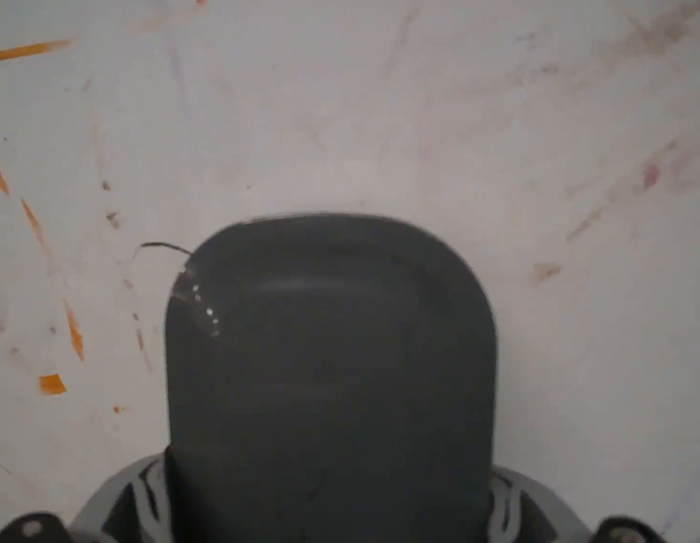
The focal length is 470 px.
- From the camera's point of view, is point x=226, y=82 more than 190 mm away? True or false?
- false
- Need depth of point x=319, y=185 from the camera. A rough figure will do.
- ~95 mm
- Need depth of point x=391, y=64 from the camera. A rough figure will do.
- ~88 mm
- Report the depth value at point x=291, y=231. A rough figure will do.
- ~83 mm
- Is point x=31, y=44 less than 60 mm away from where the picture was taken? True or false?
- false
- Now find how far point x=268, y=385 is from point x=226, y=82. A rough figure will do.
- ~60 mm
